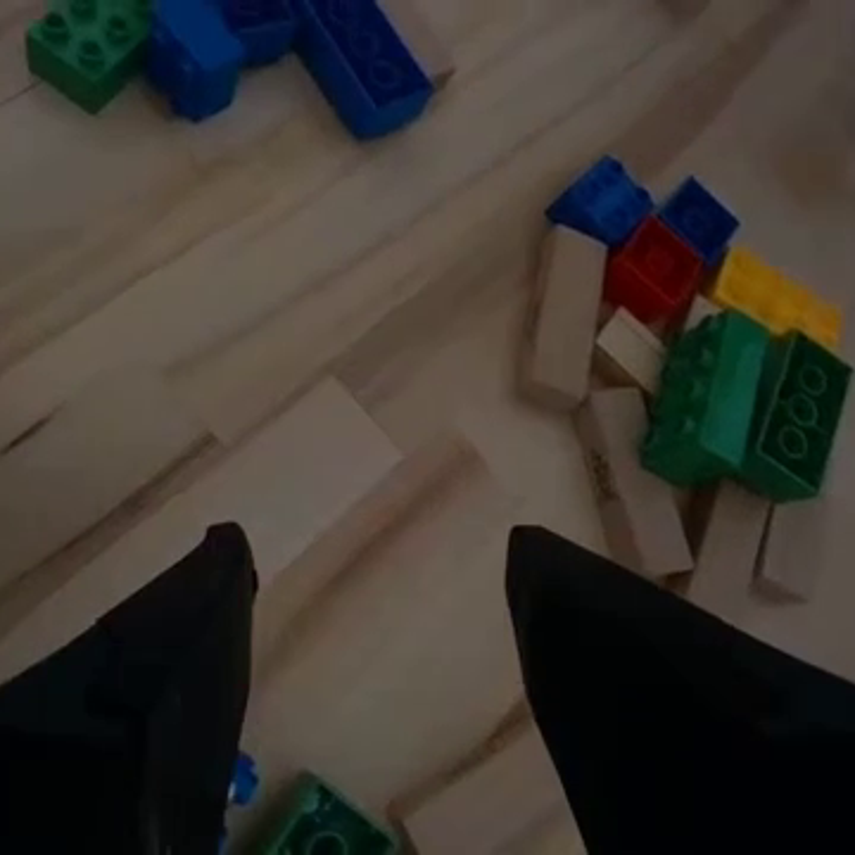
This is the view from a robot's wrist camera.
(1) Please report the distance between the fingertips and the tan wooden block seen at (637, 497).
Solution: 8.7 inches
(2) What distance separates the green block seen at (711, 369) from the camera?
Solution: 11.3 inches
(3) Does the green brick seen at (806, 378) lie closer than 4.5 inches to the tips of the claw? (yes/no)
Solution: no
(4) Would the gripper have to move left or right to meet the green block seen at (711, 369)?
Solution: right
